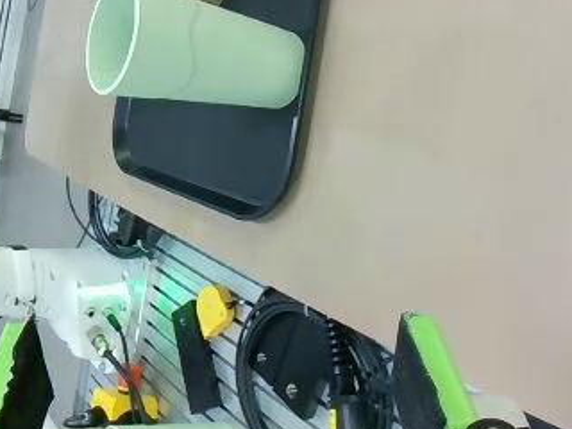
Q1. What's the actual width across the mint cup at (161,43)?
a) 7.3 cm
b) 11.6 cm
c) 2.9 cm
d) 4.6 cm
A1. a)

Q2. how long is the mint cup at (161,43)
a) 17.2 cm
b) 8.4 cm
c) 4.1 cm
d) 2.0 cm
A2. a)

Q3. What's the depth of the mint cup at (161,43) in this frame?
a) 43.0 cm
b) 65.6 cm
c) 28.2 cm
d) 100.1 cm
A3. a)

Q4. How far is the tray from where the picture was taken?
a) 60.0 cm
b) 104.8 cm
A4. a)

